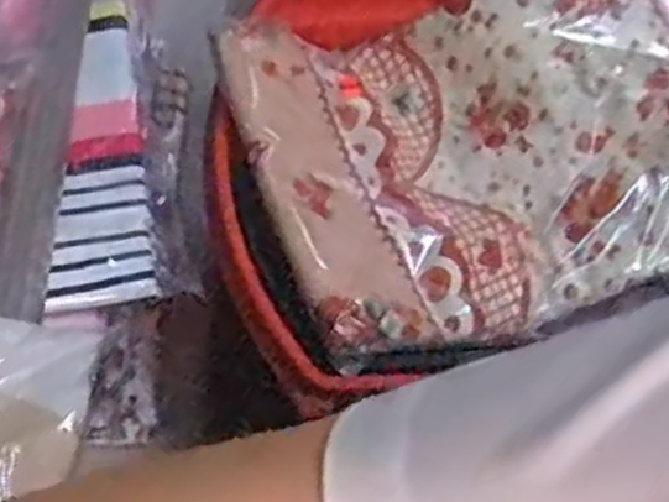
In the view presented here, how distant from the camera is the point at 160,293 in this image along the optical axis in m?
0.613

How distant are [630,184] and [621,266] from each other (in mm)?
70

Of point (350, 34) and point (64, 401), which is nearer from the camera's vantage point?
point (64, 401)

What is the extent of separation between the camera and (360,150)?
0.709 m

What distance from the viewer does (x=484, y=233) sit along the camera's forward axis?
0.689m

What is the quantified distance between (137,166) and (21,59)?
0.535 ft

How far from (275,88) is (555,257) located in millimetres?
237

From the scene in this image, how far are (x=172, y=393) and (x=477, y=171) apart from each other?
0.964 feet

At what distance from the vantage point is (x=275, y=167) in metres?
0.640

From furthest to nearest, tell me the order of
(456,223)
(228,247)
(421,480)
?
1. (456,223)
2. (228,247)
3. (421,480)

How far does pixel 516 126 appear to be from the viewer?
0.744m

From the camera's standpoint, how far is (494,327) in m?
0.658

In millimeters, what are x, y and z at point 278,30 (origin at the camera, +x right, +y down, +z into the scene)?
(-41, -158, 698)

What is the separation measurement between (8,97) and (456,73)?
360 millimetres

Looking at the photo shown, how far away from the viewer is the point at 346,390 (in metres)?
0.593

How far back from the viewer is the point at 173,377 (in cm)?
74.6

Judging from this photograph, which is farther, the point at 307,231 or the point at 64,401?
the point at 307,231

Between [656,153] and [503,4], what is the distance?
158 millimetres

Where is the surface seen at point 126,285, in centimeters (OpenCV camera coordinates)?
(-13.4, 2.2, 60.7)

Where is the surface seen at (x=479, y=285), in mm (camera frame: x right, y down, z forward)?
(100, 24, 673)

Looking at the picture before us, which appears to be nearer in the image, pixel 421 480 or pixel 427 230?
pixel 421 480

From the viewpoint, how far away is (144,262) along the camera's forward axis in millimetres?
626

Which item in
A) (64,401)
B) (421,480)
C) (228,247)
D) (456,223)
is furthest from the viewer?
(456,223)
